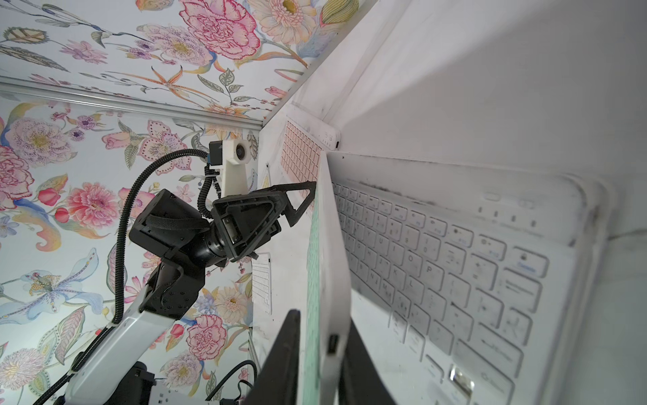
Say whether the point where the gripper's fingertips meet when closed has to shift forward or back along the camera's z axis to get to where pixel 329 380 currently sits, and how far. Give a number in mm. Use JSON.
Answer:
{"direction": "back", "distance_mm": 31}

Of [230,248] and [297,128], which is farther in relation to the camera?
[297,128]

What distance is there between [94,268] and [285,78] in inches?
30.63

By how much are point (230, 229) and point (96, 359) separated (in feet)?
0.90

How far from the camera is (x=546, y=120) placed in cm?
12.3

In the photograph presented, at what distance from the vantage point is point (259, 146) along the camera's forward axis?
79.8 centimetres

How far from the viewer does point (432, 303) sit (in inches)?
6.18

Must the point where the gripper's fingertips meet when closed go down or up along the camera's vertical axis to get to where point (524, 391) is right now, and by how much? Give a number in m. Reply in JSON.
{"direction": "down", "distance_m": 0.042}

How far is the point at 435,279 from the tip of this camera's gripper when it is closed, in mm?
102

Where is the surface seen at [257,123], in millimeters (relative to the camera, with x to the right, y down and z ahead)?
(-219, -250, 850)

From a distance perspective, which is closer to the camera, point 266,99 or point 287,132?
point 287,132

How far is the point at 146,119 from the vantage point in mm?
726

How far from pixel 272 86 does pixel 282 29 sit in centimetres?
21.0

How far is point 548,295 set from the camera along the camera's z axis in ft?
0.35

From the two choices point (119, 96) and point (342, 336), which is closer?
point (342, 336)

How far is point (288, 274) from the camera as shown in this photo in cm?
49.8

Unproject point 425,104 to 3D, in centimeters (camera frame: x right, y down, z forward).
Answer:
(9.3, -7.1, 19.3)

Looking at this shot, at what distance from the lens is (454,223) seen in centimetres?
14.4

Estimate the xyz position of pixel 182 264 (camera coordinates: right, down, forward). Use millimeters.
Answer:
(-183, 90, 310)

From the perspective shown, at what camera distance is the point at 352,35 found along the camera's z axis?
300mm

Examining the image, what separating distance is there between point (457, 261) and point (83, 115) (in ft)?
3.15

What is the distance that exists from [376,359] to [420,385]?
54 millimetres

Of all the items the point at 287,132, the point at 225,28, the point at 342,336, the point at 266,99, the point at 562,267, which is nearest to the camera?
the point at 342,336

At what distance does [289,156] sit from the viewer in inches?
19.54

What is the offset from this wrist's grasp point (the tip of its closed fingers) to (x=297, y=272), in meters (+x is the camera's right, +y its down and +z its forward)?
(-0.037, 0.092, 0.352)

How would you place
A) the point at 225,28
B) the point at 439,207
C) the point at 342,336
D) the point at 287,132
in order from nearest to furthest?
1. the point at 342,336
2. the point at 439,207
3. the point at 225,28
4. the point at 287,132

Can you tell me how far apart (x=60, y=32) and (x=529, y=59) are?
0.69 metres
